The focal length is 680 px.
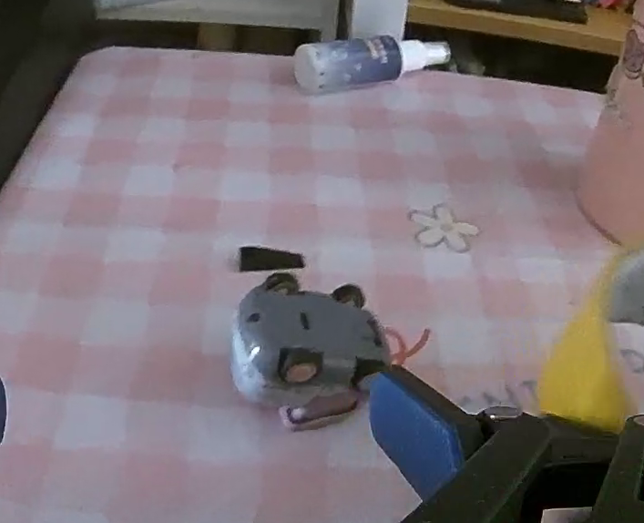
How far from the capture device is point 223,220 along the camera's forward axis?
34.6cm

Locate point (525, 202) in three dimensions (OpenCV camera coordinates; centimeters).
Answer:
(12.0, -3.3, 38.8)

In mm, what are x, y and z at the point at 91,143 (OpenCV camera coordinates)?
(-136, -70, 384)

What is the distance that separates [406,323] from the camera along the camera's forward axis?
0.310m

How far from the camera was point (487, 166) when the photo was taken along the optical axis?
410 mm

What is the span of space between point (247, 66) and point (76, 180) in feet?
0.555

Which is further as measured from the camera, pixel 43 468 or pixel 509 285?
pixel 509 285

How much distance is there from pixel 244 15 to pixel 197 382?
37.3 centimetres

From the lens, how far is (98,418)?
25.2 centimetres

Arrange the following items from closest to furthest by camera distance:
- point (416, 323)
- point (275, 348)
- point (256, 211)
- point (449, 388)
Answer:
point (275, 348), point (449, 388), point (416, 323), point (256, 211)

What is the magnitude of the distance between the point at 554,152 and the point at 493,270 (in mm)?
134

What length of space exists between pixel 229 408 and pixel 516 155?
0.845ft

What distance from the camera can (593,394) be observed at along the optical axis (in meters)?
0.175

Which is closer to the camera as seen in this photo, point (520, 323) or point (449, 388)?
point (449, 388)

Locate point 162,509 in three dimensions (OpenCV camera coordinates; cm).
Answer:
(-5.4, 9.0, 22.9)

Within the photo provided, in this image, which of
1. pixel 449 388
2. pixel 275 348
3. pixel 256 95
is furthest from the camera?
pixel 256 95

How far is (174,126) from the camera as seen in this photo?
406 millimetres

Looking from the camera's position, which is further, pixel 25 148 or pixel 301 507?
pixel 25 148

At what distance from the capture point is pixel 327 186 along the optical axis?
1.237ft

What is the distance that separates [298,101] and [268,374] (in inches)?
10.06

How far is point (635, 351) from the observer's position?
0.312m

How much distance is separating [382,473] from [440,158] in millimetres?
219

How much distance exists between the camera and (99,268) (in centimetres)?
31.2
